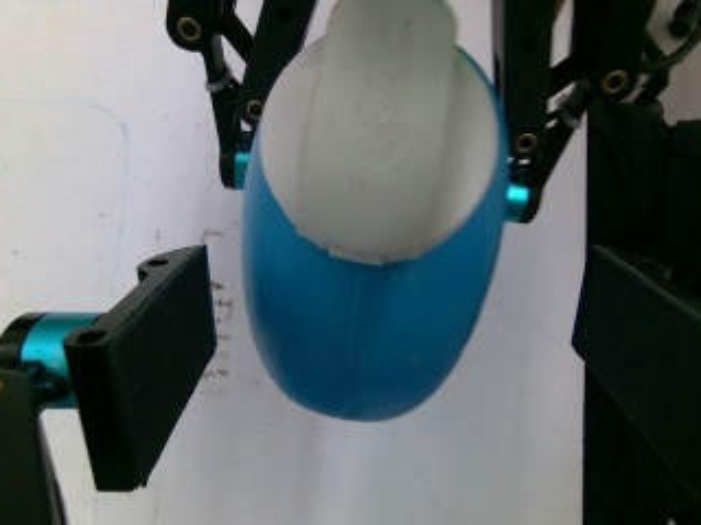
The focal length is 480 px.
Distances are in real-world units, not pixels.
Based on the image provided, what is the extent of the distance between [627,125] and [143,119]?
0.409m

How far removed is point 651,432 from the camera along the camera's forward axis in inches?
3.16

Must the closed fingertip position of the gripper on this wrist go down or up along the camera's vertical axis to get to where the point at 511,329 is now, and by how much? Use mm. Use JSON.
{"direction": "down", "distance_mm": 34}

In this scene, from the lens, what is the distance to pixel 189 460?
11.51 inches

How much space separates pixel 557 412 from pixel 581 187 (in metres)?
0.144

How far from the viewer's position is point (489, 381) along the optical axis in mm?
295

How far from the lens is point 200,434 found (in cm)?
29.3

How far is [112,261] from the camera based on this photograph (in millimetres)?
304

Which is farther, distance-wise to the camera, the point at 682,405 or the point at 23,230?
the point at 23,230

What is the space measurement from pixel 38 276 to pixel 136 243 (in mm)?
66

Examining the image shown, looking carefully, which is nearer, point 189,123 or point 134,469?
point 134,469

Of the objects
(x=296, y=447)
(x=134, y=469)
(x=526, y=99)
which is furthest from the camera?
(x=296, y=447)

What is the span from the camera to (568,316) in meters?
0.299

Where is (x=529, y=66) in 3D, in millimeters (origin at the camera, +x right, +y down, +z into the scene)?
(48, -52, 126)

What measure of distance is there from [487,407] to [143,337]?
0.260 meters

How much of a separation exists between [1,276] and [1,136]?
93 millimetres

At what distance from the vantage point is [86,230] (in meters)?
0.306

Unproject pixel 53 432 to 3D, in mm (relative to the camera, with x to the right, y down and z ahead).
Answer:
(-184, 106, 294)

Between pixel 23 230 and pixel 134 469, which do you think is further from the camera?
pixel 23 230

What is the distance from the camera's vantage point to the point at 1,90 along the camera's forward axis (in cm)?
31.5

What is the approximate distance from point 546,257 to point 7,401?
295 millimetres

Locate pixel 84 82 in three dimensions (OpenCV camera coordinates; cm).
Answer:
(-17.7, -12.0, 31.5)

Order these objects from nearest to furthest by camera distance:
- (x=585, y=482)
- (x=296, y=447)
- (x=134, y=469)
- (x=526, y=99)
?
(x=134, y=469) → (x=526, y=99) → (x=296, y=447) → (x=585, y=482)

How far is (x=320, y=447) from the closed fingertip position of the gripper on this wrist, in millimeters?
210

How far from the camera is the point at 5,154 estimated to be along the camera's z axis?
311 mm

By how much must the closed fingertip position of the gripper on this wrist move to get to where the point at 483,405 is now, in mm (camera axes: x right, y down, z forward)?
(72, 82, 181)

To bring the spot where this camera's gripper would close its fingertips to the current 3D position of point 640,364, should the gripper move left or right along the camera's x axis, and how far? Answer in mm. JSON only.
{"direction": "right", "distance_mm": 41}
